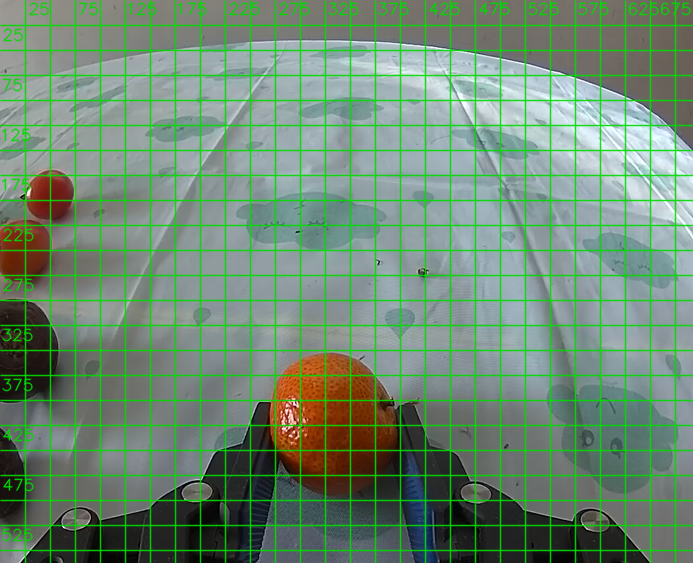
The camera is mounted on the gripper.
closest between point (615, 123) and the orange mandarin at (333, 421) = orange mandarin at (333, 421)
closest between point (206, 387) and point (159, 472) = point (159, 472)
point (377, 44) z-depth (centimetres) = 45
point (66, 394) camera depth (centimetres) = 12
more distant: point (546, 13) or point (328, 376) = point (546, 13)
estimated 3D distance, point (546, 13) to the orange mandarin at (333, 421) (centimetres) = 98
